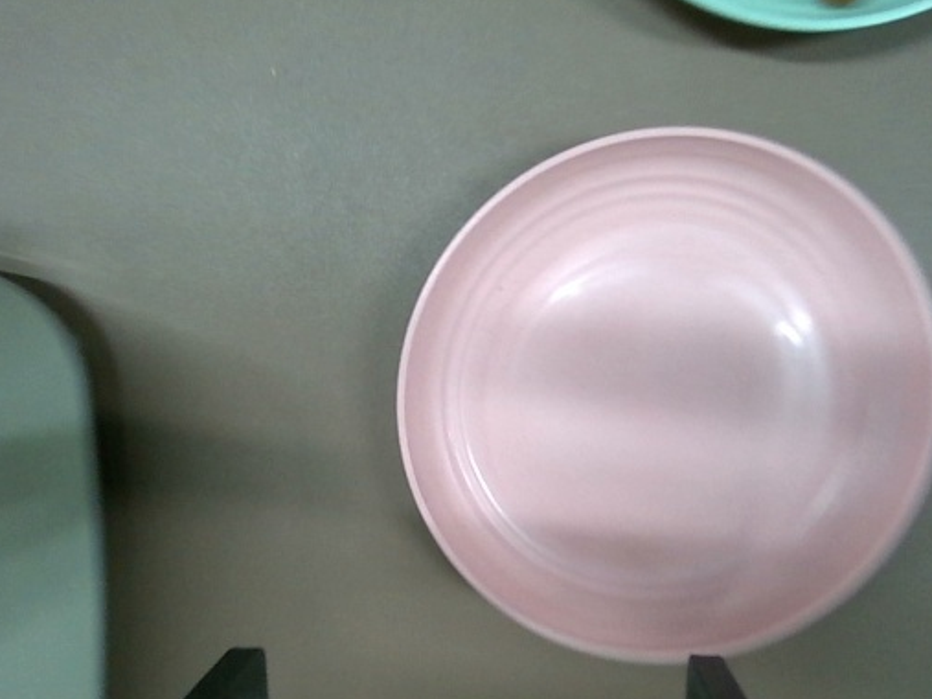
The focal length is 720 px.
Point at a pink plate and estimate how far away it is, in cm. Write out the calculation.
Location: (673, 383)
Opposite edges: (672, 129), (672, 661)
Size in pixels = 661 - 129 = 532 px
True size: about 20.7 cm
Distance from the camera = focal length * true size / size in pixels = 720 * 20.7 / 532 = 28.0 cm
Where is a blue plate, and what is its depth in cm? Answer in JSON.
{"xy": [763, 6], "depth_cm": 24.1}
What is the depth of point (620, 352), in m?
0.281
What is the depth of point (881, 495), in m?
0.278
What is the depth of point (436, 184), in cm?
27.1
